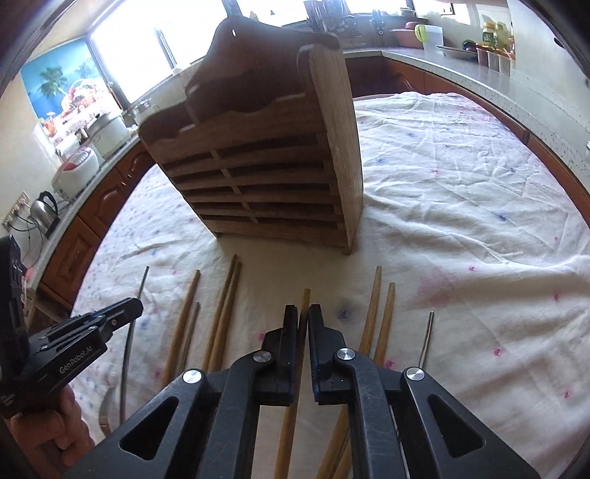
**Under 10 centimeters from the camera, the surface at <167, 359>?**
Nope

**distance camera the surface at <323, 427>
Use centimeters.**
9.5 centimeters

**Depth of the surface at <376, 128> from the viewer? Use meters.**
0.256 meters

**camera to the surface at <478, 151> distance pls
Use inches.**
7.3 inches

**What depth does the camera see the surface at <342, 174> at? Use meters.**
0.115 meters

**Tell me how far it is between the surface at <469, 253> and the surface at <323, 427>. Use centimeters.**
14.6 centimeters

